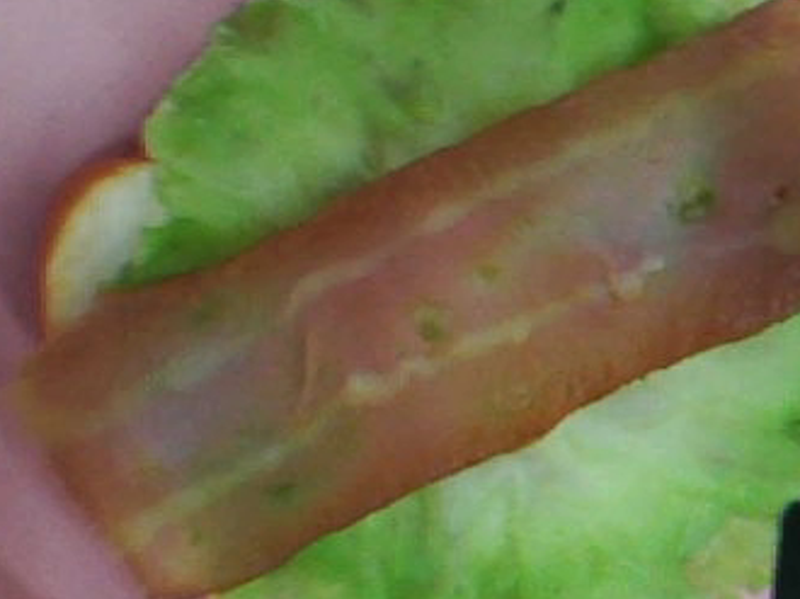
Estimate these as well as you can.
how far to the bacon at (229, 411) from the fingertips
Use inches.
1.9
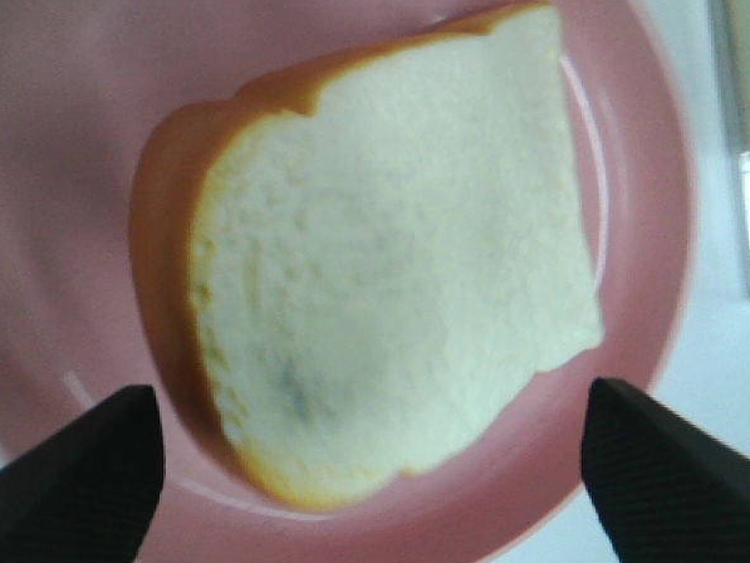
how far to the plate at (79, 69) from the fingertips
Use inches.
4.2
